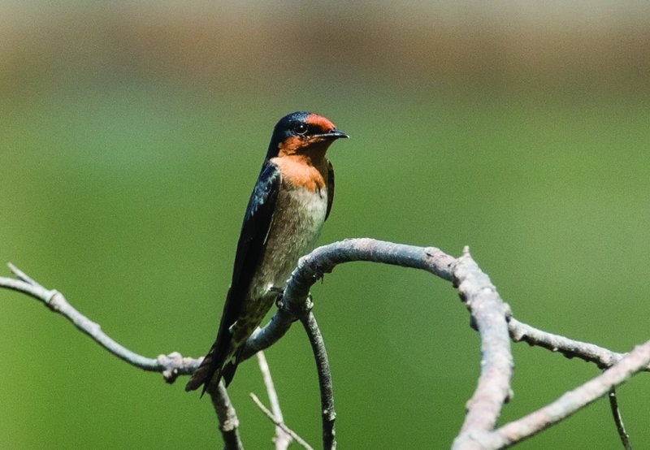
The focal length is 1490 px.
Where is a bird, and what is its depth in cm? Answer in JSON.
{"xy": [273, 235], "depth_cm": 63.4}
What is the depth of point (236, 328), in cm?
60.5
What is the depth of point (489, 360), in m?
0.35
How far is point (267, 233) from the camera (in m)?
0.63
